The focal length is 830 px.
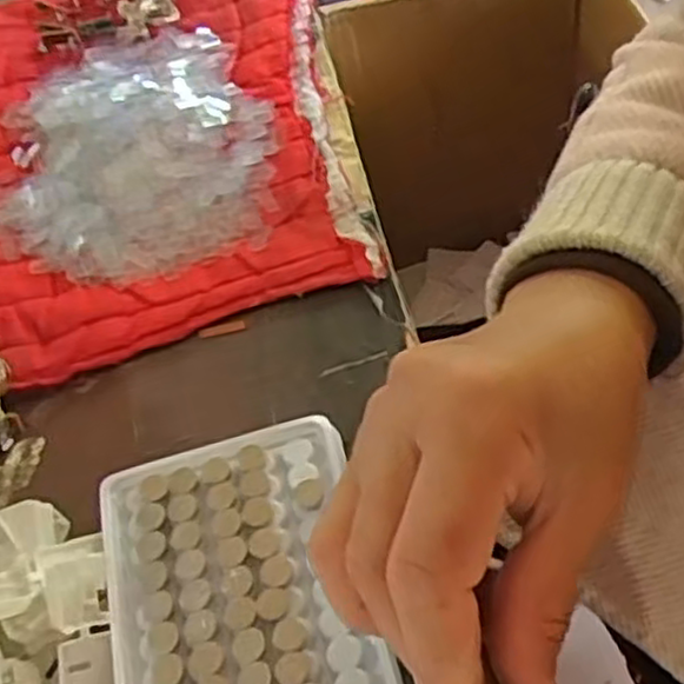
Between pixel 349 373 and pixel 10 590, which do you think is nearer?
pixel 10 590

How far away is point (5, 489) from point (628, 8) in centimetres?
89.6

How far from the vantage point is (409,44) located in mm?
908

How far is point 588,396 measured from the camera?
21.3 centimetres

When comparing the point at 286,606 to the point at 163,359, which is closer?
the point at 286,606

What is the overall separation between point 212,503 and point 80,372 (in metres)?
0.11

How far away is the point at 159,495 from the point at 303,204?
6.77 inches

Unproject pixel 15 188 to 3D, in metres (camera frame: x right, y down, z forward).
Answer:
(-0.175, -0.083, 0.465)

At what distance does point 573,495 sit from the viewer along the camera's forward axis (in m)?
0.21

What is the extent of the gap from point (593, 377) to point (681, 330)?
6.5 cm

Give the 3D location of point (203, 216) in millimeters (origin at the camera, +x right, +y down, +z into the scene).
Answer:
(-71, -66, 437)

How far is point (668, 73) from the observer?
0.32 m

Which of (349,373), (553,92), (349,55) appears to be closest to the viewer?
(349,373)

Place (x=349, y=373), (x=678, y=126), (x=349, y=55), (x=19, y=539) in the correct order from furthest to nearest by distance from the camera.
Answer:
1. (x=349, y=55)
2. (x=349, y=373)
3. (x=19, y=539)
4. (x=678, y=126)

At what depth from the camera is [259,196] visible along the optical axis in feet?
1.45

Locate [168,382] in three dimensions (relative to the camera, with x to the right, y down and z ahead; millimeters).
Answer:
(-79, 18, 391)

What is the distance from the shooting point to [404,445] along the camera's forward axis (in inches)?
8.10

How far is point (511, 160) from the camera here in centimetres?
110.2

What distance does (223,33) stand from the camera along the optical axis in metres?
0.52

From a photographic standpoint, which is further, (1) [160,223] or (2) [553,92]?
(2) [553,92]

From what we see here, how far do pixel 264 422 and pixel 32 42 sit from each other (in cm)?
31.3

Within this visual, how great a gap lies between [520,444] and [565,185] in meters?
0.14

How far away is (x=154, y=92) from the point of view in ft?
1.57
